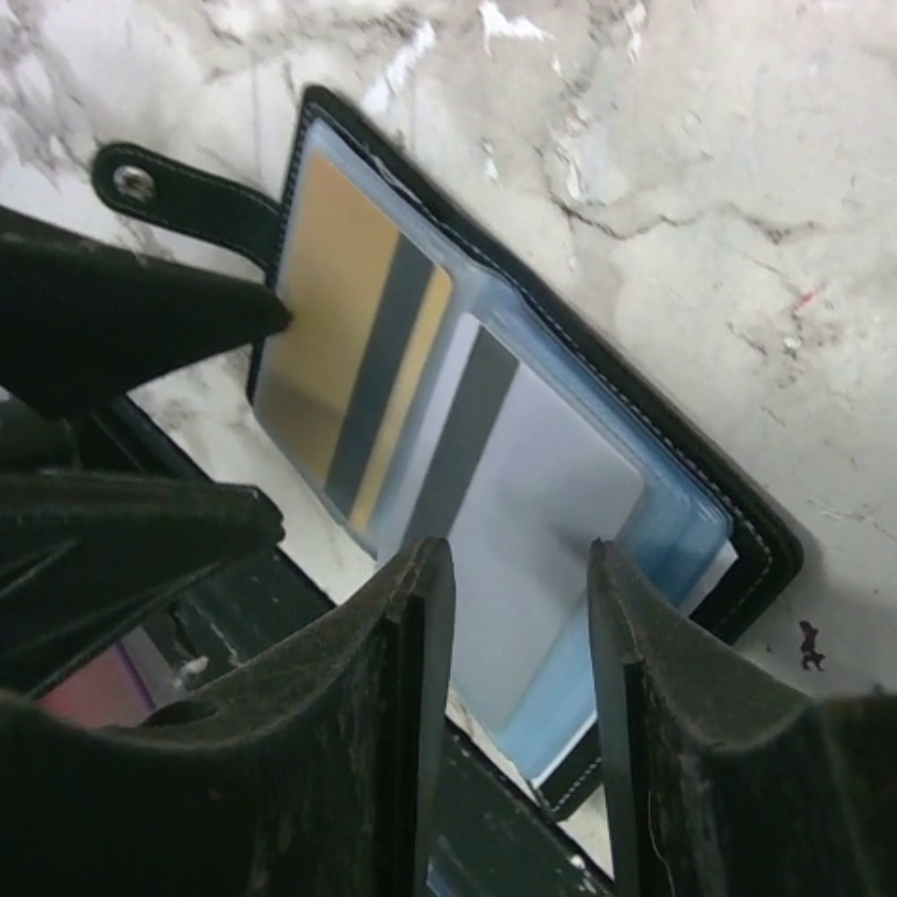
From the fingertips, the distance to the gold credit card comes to 8cm.
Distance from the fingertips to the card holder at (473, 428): 4cm.
